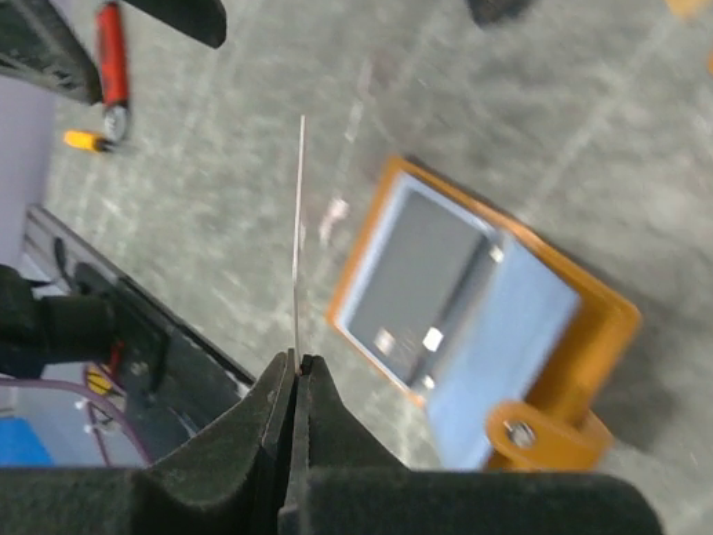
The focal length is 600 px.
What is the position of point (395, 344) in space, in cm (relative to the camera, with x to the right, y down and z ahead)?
(1.9, 3.9, 30.6)

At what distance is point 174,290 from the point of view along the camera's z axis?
48.6 centimetres

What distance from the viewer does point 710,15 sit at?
224 millimetres

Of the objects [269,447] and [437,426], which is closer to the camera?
[269,447]

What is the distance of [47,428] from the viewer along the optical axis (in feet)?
2.226

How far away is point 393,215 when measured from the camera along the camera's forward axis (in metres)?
0.309

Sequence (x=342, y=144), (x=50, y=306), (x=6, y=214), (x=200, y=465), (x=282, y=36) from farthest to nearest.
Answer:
(x=6, y=214) → (x=50, y=306) → (x=282, y=36) → (x=342, y=144) → (x=200, y=465)

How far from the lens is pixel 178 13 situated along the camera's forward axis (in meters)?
0.222

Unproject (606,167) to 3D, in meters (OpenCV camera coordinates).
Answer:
(0.100, -0.040, 0.247)

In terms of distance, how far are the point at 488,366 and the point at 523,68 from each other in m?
0.133

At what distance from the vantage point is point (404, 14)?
0.323 meters

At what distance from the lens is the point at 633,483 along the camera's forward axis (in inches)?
9.22

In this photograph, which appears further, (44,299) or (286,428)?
(44,299)

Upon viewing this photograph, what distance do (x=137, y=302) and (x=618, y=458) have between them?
42.1 cm

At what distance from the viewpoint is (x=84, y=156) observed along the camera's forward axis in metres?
0.630

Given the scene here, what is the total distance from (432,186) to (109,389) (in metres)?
0.405

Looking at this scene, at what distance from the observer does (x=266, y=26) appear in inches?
16.08

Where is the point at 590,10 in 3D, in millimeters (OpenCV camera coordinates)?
(96, -105, 254)

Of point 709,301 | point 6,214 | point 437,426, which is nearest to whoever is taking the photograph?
point 709,301

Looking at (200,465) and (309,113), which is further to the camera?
(309,113)

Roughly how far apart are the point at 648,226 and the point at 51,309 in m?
0.462

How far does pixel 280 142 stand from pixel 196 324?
16.2cm

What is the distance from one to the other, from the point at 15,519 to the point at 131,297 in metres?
0.539
